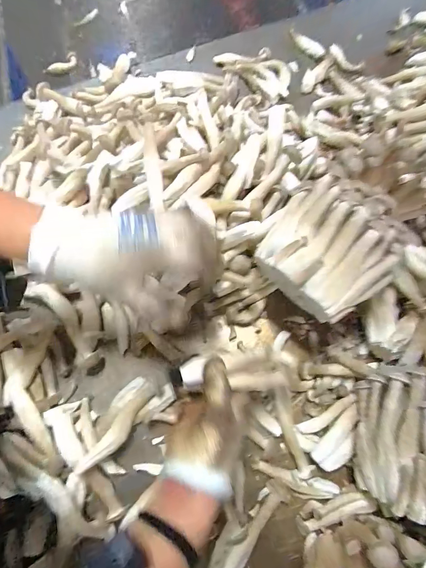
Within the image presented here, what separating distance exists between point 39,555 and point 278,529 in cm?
27.1

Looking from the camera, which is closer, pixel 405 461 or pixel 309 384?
pixel 405 461

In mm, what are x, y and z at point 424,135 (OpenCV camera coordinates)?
(302, -211, 476)

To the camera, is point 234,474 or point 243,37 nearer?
point 234,474

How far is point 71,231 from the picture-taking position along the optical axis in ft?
0.883

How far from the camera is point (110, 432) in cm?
38.9

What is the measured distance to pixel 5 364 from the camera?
0.427m

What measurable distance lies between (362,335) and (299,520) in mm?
230

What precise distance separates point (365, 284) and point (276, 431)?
0.672ft

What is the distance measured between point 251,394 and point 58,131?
481mm

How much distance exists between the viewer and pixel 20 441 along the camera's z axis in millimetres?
395

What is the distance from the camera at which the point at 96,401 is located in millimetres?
425

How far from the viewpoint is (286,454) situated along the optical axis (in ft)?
1.317

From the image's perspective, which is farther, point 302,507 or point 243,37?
point 243,37

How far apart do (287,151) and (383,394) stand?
311 mm

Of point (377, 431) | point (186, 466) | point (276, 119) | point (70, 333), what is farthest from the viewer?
point (276, 119)

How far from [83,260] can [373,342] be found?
334 millimetres

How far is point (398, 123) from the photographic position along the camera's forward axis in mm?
490

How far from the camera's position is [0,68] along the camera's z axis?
34.92 inches

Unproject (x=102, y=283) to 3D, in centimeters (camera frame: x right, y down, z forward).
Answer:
(-9.2, 0.0, 27.8)

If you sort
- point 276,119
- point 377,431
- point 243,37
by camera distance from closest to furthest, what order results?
point 377,431 < point 276,119 < point 243,37

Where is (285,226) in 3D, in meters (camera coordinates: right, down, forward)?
(0.078, -0.063, 0.361)

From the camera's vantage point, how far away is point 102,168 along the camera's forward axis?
0.436 metres
